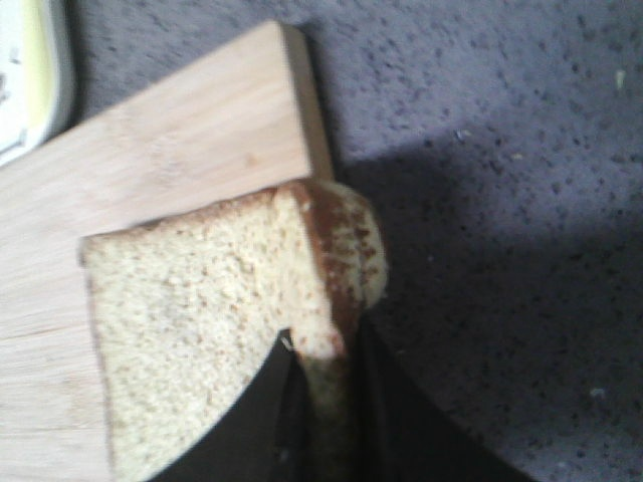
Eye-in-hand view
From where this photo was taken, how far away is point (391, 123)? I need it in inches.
approx. 6.5 in
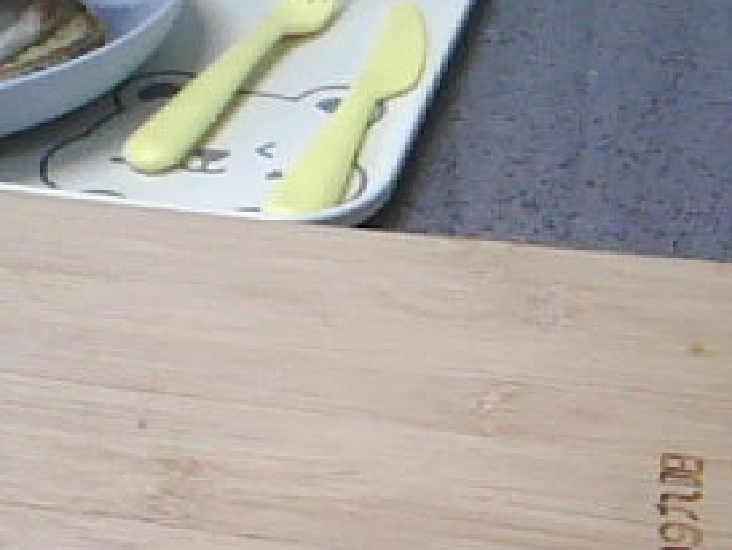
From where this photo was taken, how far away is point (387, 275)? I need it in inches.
approx. 15.0 in
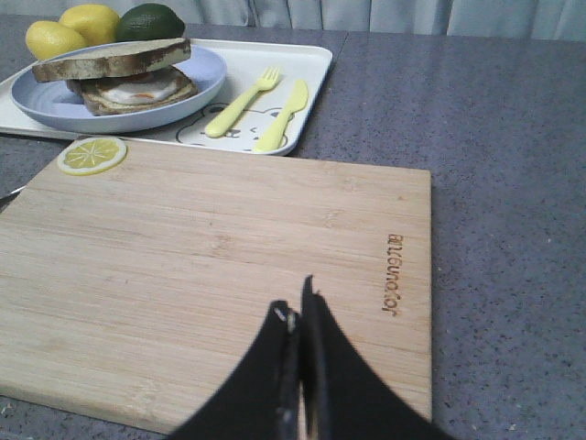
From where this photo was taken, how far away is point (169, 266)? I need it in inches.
approx. 11.9 in
